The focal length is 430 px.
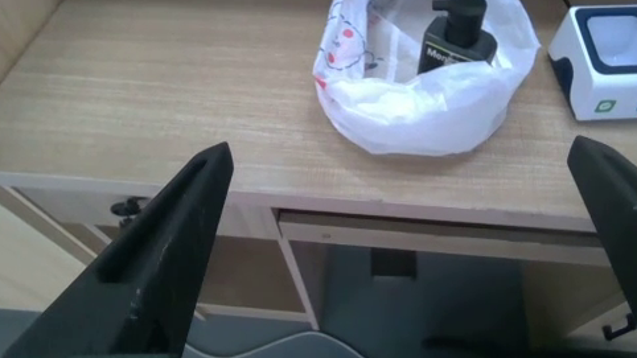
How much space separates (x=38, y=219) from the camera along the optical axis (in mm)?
598

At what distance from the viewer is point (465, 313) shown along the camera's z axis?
1009mm

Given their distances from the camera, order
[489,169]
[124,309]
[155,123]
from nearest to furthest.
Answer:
[124,309], [489,169], [155,123]

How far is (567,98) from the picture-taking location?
1.466 ft

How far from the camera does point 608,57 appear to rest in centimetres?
40.9

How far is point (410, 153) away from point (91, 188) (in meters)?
0.316

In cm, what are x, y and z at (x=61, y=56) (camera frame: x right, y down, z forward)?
(-29.9, -14.4, 53.3)

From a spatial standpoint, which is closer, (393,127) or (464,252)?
(393,127)

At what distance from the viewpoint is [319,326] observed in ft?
3.282

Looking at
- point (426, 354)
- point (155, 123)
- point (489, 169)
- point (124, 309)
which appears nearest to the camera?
point (124, 309)

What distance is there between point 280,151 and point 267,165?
0.021 metres

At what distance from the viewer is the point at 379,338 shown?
99.6cm

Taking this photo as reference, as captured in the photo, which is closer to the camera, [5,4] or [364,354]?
[5,4]

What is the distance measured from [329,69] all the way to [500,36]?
20.9 centimetres

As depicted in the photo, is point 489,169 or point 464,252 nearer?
point 489,169

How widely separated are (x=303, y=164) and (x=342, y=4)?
0.181 m

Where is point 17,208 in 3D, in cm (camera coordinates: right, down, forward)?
(-36.2, 3.5, 56.0)

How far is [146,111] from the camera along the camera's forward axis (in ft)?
1.571

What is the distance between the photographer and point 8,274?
2.741 feet

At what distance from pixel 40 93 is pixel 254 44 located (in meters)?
0.239

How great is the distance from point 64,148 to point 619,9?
1.952 feet

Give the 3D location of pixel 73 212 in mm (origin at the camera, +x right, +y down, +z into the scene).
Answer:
(-289, 39, 545)

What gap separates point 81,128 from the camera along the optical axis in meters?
0.471
